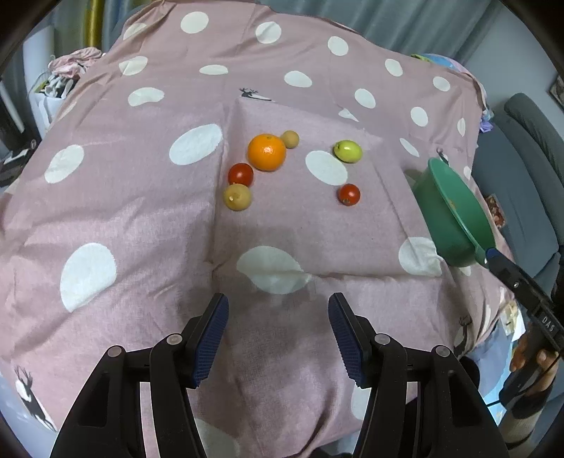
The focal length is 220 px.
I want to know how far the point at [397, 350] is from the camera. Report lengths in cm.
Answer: 6.5cm
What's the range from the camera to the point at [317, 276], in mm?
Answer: 172mm
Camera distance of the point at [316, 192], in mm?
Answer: 267mm
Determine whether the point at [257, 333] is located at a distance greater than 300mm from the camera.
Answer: no
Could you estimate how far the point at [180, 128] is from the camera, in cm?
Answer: 24.0cm
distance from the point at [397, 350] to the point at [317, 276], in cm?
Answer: 10.9cm
